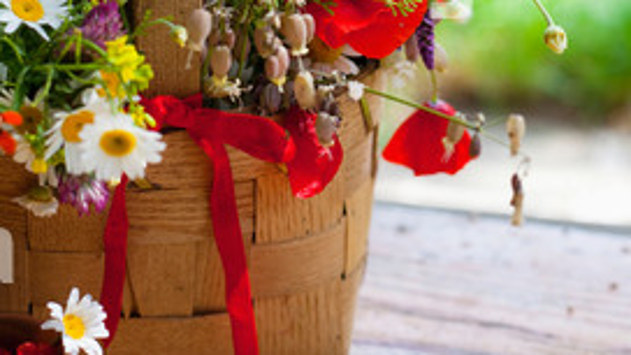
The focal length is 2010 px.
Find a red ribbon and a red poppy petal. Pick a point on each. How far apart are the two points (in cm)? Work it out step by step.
Red ribbon: pixel (221, 214), depth ≈ 99.1 cm
Red poppy petal: pixel (430, 145), depth ≈ 104.0 cm
Gap in the image plane ≈ 10.9 cm
Depth gap = 104.0 - 99.1 = 4.9 cm
Straight-line distance = sqrt(gap in the image plane^2 + depth gap^2) = sqrt(10.9^2 + 4.9^2) = 12.0 cm
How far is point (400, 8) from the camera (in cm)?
96.9
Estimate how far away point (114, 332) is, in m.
1.023
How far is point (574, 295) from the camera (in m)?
1.183
